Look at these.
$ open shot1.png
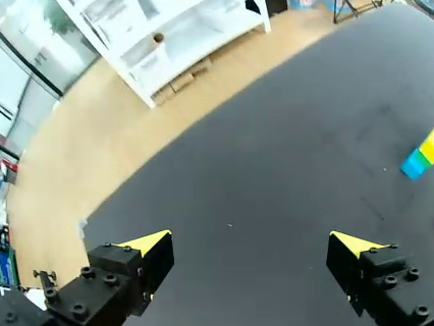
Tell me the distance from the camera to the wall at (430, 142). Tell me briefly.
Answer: That's 16.4 cm.
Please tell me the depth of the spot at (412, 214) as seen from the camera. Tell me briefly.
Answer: It's 21.0 cm away.
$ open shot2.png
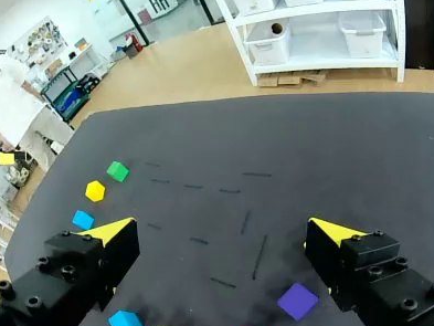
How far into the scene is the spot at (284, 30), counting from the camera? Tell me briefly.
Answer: 127.5 cm, roughly.
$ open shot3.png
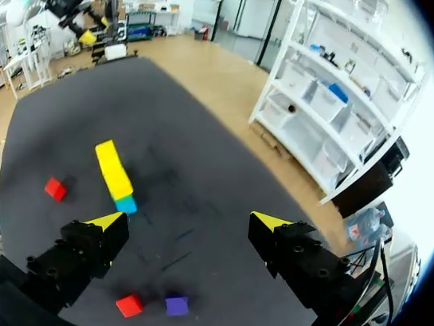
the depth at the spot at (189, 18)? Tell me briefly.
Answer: Its depth is about 289.1 cm.
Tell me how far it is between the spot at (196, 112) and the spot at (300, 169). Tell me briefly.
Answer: It comes to 141.5 cm.
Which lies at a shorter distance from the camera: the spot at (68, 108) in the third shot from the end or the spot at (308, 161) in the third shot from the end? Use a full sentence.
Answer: It's the spot at (308, 161) in the third shot from the end.
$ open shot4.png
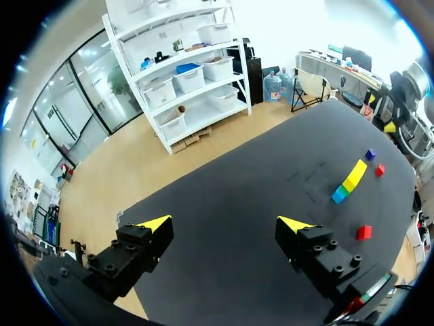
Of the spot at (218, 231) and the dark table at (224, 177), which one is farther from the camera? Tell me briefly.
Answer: The dark table at (224, 177) is further.
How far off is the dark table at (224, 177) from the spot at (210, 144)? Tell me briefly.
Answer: Estimated: 121.2 cm.
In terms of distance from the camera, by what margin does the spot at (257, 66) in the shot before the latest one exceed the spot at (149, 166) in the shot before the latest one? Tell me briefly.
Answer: Roughly 261.2 cm farther from the camera.
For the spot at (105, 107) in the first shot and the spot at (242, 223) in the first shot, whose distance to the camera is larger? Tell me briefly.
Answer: The spot at (105, 107) in the first shot.
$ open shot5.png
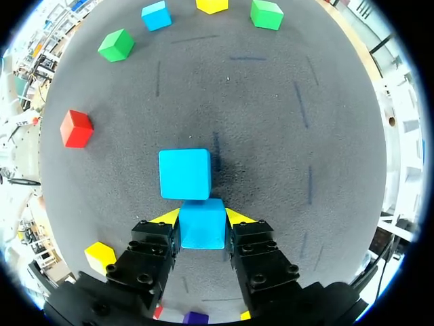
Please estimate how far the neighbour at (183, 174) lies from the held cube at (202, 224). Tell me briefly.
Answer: It's about 3.4 cm.
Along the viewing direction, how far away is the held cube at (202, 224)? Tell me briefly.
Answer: Close to 8.4 cm.
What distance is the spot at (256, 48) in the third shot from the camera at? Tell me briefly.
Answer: About 285.0 cm.
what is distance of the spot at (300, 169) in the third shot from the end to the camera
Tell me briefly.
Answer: It's 154.6 cm away.
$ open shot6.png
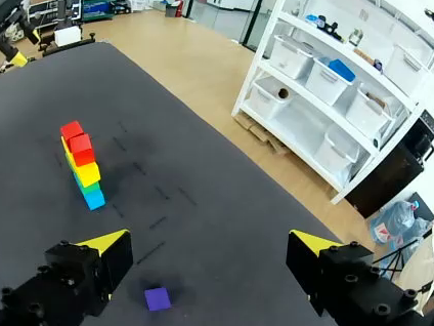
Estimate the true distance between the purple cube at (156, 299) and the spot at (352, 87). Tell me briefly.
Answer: Best guess: 168.8 cm.
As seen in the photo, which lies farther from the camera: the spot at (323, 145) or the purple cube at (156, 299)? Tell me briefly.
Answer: That's the spot at (323, 145).
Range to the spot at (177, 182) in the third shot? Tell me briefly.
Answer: Close to 32.9 cm.
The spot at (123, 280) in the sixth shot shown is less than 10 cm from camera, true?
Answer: No.
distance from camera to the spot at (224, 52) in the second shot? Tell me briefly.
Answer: Roughly 232.7 cm from the viewpoint.
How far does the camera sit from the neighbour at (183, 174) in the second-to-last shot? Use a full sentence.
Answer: The neighbour at (183, 174) in the second-to-last shot sits about 8.3 cm away.
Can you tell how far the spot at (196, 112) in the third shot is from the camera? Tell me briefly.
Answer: It's roughly 46.8 cm from the lens.
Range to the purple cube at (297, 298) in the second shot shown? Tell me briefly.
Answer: I'd estimate 19.1 cm.
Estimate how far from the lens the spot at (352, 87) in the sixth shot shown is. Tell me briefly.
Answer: 130.4 cm, roughly.
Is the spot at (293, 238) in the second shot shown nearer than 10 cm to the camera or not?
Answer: No.
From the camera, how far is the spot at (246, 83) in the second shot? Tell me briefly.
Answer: Close to 180.3 cm.
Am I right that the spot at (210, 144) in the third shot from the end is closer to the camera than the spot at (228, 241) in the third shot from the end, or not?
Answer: No.
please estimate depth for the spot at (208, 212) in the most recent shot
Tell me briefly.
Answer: 38.0 cm, roughly.
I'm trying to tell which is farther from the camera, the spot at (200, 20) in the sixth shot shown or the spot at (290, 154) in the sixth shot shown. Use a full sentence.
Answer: The spot at (200, 20) in the sixth shot shown lies farther out.
